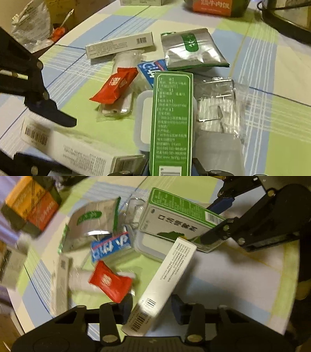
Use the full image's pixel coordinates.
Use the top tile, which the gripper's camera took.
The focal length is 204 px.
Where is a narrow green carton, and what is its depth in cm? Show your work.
Location: (171, 140)
Edge pixels: (150, 144), (192, 147)
Size in the image = sqrt((192 - 150)^2 + (147 - 144)^2) = 42 px
True size ≈ 2.6 cm
Distance from the camera = focal length * true size / size in the image = 204 * 2.6 / 42 = 12.6 cm
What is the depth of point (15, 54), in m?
0.125
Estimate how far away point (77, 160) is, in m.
0.152
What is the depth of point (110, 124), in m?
0.259
